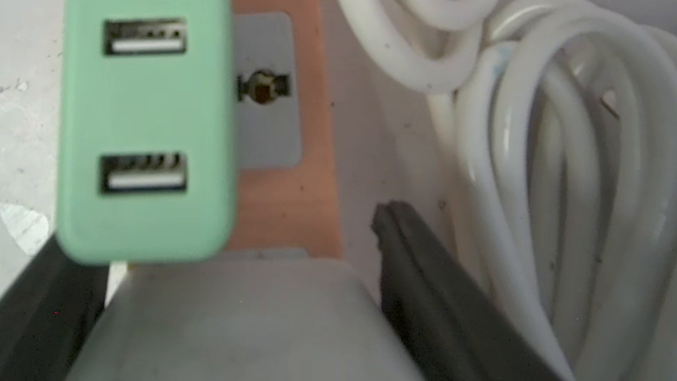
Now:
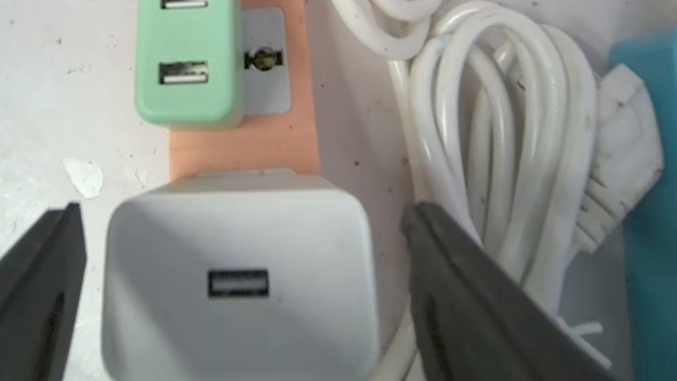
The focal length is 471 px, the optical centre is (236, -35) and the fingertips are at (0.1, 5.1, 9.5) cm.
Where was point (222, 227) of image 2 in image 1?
out of view
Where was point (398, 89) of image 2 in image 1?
[440, 126]
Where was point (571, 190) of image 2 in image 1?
out of view
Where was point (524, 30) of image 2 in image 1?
[628, 42]
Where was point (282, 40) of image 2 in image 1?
[290, 60]
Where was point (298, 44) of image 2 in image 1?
[312, 65]
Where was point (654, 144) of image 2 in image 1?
out of view
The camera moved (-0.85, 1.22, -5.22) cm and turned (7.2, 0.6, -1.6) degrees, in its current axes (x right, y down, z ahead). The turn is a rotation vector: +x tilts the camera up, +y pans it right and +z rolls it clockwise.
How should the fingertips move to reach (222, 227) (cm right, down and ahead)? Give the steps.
In image 1: out of view, so can't triangulate
Estimated depth ≈ 9.1 cm
Right of the camera ≈ -0.3 cm
Down from the camera ≈ 4.8 cm
From the fingertips = (right, down, depth) - fingertips = (-0.3, 4.8, 9.1) - (0.1, 5.1, 9.5) = (-0.4, -0.3, -0.4) cm
Would closing now pinch that exact spot? yes
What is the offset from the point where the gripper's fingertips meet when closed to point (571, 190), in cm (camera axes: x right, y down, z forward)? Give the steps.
In image 1: out of view, so can't triangulate
Estimated depth ≈ 14.0 cm
Right of the camera ≈ 10.0 cm
Down from the camera ≈ 6.3 cm
From the fingertips = (right, down, depth) - fingertips = (10.0, 6.3, 14.0) - (0.1, 5.1, 9.5) = (9.9, 1.2, 4.5) cm
Would closing now pinch that exact spot? no
